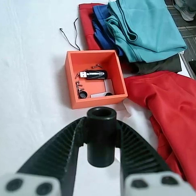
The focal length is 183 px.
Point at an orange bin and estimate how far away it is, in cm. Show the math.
Pixel: (95, 78)
Opposite edges: (67, 80), (121, 73)
Size in pixels = sqrt((121 - 67)^2 + (80 - 73)^2) = 54 px
True size: about 10.6 cm
Distance = focal length * true size / size in pixels = 183 * 10.6 / 54 = 35.9 cm
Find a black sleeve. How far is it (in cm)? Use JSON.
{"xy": [101, 139], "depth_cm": 13.2}
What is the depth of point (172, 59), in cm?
44.5
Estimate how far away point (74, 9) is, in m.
0.434
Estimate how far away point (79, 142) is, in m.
0.125
